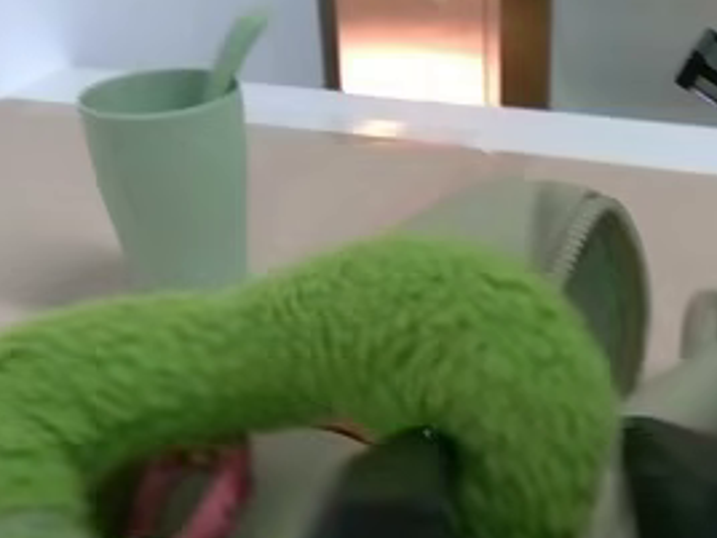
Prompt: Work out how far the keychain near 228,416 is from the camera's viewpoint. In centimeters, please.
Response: ~10.8 centimeters.

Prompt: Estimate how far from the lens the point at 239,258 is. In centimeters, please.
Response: ~49.8 centimeters.

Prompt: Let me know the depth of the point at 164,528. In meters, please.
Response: ~0.121 meters.

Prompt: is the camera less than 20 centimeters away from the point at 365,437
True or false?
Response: True.

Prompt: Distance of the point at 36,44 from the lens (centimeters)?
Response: ~86.6 centimeters.

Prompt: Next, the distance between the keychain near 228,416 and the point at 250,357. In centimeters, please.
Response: ~0.7 centimeters.

